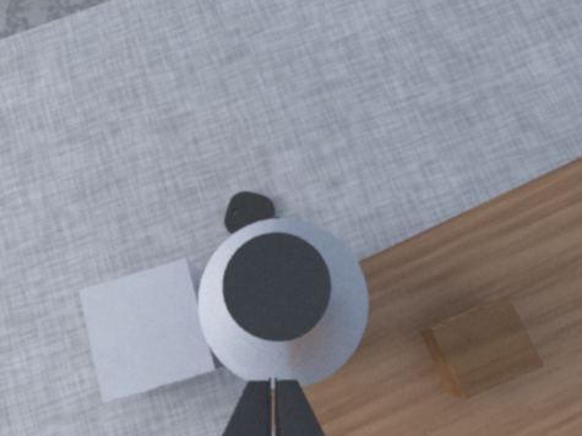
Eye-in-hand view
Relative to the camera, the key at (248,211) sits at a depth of 12.2in.
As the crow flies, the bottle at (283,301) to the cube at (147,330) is 4.8in.
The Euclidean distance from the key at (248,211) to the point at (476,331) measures 5.3in.
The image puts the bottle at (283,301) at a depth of 5.7in.
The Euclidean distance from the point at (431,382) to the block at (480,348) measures 1.5in.
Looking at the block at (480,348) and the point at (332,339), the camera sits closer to the point at (332,339).
